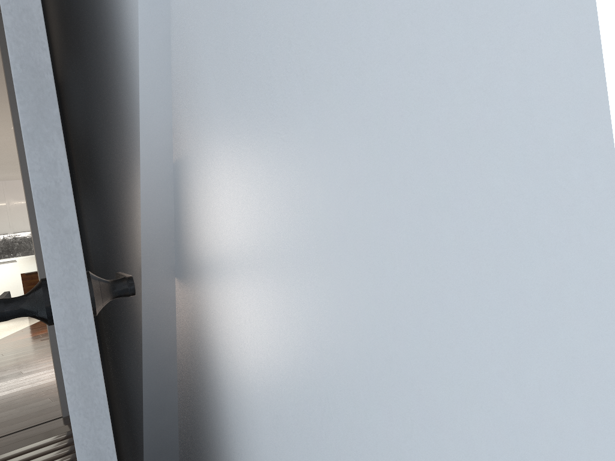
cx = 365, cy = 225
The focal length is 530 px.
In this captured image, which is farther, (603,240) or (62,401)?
(62,401)

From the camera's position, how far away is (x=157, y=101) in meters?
0.71

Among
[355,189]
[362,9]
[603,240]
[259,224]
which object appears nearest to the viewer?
[603,240]

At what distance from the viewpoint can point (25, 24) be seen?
1.96ft

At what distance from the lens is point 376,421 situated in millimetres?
347

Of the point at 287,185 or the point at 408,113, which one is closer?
the point at 408,113

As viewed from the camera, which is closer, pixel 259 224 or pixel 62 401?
pixel 259 224

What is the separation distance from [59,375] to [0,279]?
813 cm

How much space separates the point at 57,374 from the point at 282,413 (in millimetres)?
3378

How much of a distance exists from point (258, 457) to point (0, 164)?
31.9ft

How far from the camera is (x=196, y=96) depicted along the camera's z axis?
609 millimetres

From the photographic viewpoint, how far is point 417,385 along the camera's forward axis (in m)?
0.30

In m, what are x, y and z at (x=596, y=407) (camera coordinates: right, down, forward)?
(0.09, 0.07, 0.20)

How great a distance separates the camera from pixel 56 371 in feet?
10.7

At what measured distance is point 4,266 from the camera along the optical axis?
387 inches

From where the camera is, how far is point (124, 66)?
29.0 inches

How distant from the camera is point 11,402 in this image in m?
3.76

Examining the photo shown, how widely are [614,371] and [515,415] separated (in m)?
0.06

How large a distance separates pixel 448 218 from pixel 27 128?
1.80 ft

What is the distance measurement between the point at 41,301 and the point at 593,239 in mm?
659

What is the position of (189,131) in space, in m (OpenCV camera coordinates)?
(-0.22, -0.12, 0.66)

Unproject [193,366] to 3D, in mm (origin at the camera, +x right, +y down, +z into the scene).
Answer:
(-281, 230, 862)

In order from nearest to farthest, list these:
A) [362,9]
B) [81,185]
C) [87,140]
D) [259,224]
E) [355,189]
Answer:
[362,9] → [355,189] → [259,224] → [87,140] → [81,185]
